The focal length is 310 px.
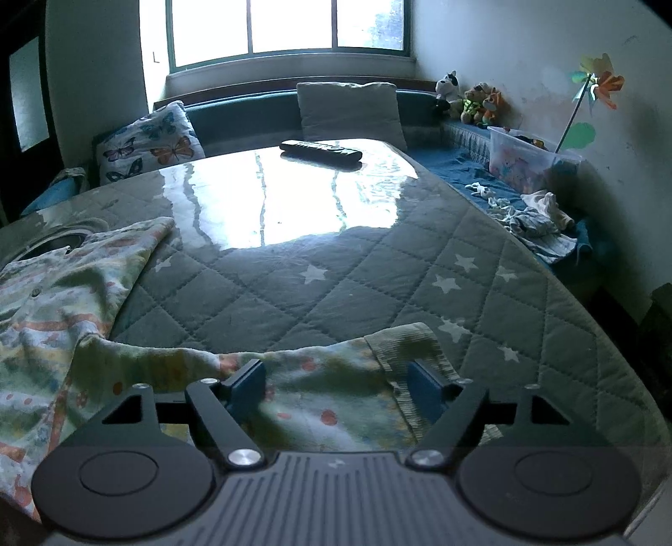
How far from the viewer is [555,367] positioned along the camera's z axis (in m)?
0.165

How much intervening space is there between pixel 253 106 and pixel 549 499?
1.961m

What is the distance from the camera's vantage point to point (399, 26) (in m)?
2.039

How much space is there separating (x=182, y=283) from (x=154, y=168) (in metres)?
1.514

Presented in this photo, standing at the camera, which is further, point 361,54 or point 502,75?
point 361,54

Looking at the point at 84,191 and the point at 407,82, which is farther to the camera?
the point at 407,82

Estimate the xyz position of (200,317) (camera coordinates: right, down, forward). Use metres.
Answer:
(-0.096, 0.019, 0.203)

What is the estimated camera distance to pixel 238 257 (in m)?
0.259

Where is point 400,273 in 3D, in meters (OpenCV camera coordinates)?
(0.049, -0.013, 0.238)

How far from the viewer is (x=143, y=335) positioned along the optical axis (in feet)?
0.618

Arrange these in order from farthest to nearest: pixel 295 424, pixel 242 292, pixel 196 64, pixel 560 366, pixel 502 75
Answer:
pixel 196 64 → pixel 502 75 → pixel 242 292 → pixel 560 366 → pixel 295 424

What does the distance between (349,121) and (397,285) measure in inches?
67.12

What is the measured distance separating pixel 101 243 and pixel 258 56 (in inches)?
102.54

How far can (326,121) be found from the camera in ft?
5.304

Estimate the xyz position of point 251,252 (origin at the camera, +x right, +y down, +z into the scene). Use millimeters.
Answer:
(-75, -33, 265)

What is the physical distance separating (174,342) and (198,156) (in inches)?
63.81

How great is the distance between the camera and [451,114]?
169.5 cm

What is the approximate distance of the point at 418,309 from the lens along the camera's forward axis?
0.684ft

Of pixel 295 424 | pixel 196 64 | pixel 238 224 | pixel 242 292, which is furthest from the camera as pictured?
pixel 196 64

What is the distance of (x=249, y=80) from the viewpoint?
6.661 ft

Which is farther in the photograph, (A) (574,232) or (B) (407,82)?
(B) (407,82)

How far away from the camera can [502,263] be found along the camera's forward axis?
0.251 metres

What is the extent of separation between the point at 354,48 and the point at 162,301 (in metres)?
2.864
